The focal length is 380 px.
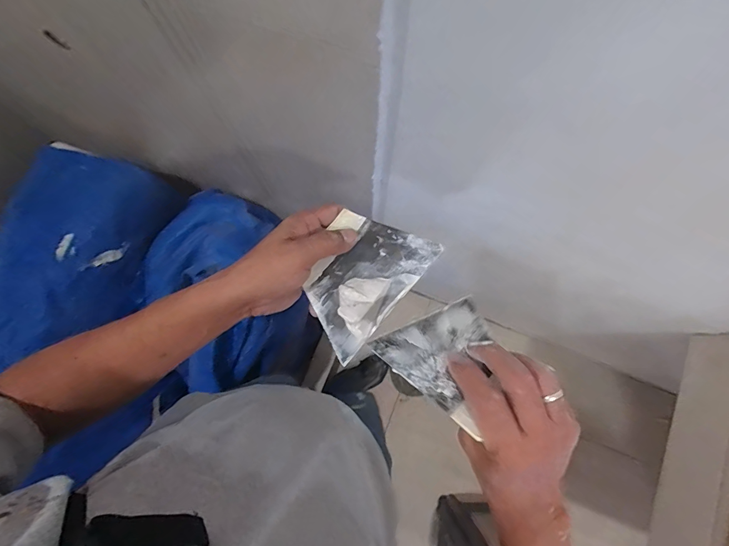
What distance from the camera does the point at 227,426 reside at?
0.37 metres

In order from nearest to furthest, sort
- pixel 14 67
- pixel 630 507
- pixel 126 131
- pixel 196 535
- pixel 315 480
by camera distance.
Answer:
pixel 196 535 < pixel 315 480 < pixel 14 67 < pixel 126 131 < pixel 630 507

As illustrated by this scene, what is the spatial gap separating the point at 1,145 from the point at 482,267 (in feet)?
3.65

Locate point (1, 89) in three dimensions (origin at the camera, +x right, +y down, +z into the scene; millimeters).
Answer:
(-661, -336, 697)

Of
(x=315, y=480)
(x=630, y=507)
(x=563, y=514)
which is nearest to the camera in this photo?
(x=563, y=514)

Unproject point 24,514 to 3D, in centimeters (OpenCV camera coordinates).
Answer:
(-20.1, 14.3, 22.6)

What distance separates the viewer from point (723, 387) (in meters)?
0.69

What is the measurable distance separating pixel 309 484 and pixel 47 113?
912 millimetres

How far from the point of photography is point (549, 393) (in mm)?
275

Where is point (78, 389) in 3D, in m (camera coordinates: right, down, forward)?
(-0.256, 0.105, 0.342)

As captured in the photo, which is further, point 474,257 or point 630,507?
point 630,507

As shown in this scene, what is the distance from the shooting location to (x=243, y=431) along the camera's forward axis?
0.37m

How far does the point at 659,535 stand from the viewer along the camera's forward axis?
714 millimetres

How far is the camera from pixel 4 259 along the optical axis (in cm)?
83.2

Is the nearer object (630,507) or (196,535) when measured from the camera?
(196,535)

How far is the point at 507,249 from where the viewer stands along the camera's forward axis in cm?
79.4

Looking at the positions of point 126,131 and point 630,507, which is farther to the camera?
point 630,507

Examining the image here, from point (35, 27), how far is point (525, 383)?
0.76 metres

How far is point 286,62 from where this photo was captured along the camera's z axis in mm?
574

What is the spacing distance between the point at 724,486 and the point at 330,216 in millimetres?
790

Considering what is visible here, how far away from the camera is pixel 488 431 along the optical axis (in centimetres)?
26.5

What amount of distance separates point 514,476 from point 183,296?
304 millimetres

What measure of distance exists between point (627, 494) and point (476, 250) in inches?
50.69
